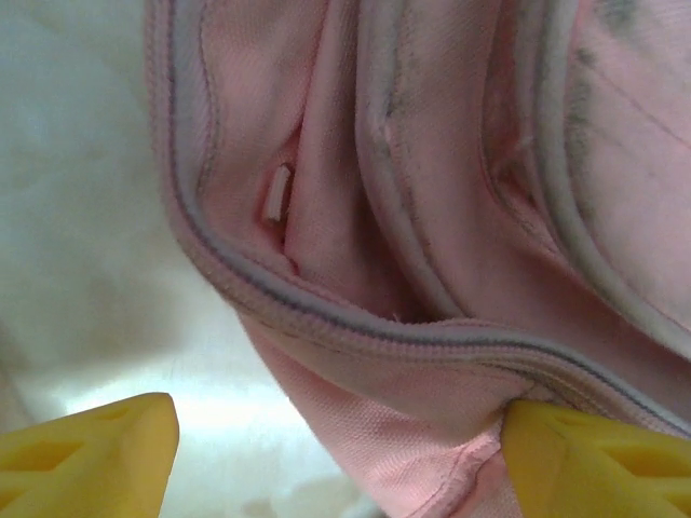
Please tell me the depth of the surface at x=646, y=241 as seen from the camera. Its depth is about 11.1 centimeters.
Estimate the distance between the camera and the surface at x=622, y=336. It's about 10.8 centimeters away.
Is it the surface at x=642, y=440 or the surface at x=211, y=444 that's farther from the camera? My answer is the surface at x=211, y=444.
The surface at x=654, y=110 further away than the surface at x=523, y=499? yes
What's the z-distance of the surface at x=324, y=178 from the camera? 9.2 centimeters.
